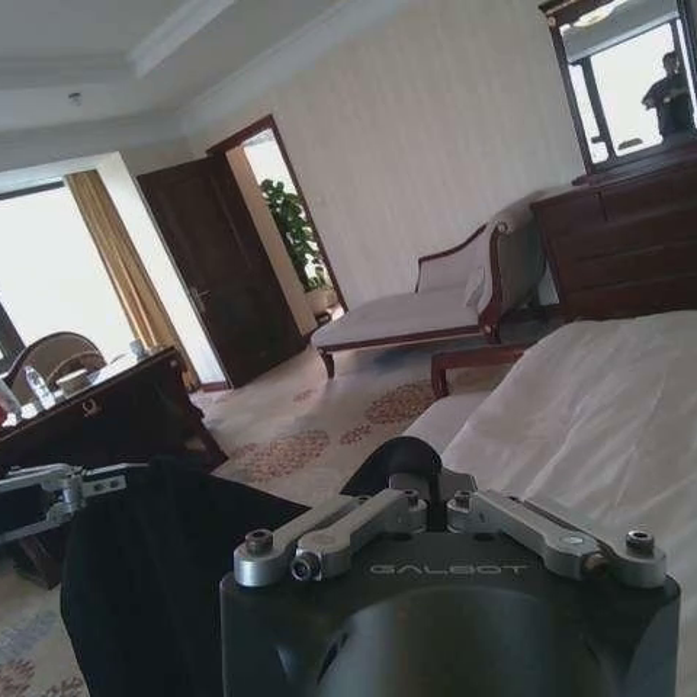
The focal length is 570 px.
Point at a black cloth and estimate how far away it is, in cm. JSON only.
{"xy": [674, 115], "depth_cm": 306.0}
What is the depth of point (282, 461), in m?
3.245
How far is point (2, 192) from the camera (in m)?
4.425
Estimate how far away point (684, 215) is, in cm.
284.4
